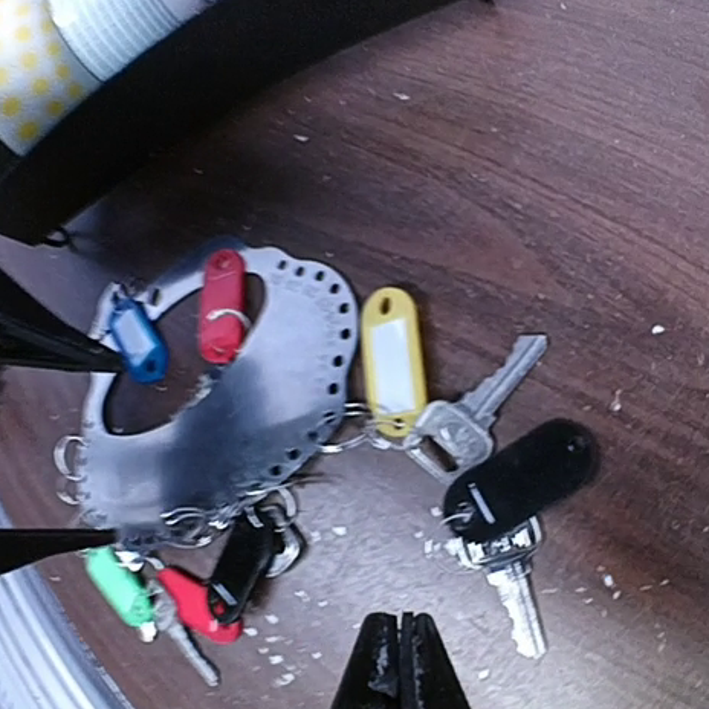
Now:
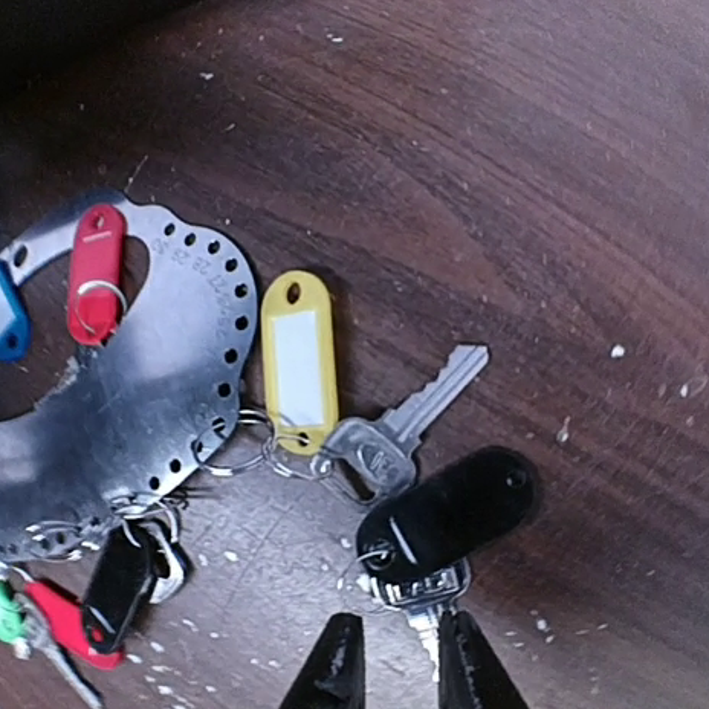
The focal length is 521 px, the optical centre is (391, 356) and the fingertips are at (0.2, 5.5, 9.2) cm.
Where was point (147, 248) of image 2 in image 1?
[263, 281]
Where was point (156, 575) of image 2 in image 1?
[274, 552]
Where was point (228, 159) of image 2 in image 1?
[326, 204]
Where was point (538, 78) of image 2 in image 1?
[570, 107]
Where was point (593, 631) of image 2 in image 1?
[656, 587]
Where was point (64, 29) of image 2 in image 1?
[177, 110]
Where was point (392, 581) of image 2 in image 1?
[474, 539]
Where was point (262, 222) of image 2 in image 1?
[357, 252]
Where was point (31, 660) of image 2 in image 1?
[156, 642]
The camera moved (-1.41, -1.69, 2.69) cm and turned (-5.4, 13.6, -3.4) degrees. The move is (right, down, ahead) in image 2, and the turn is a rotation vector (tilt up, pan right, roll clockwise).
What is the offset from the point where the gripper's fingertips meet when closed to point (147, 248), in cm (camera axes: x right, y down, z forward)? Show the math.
Match in image 1: (263, 281)
Lens distortion: too large to triangulate
Depth ≈ 15.3 cm
Right of the camera ≈ -7.9 cm
Down from the camera ≈ -3.5 cm
From the fingertips = (right, down, depth) - fingertips = (-7.9, -3.5, 15.3) - (0.2, 5.5, 9.2) = (-8.1, -9.0, 6.1) cm
Would the fingertips close on that exact spot? no
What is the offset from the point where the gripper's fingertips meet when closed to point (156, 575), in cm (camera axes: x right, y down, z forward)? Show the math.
Match in image 1: (274, 552)
Lens distortion: too large to triangulate
Depth ≈ 13.9 cm
Right of the camera ≈ -7.2 cm
Down from the camera ≈ 6.7 cm
From the fingertips = (right, down, depth) - fingertips = (-7.2, 6.7, 13.9) - (0.2, 5.5, 9.2) = (-7.4, 1.2, 4.7) cm
Would the fingertips close on that exact spot? no
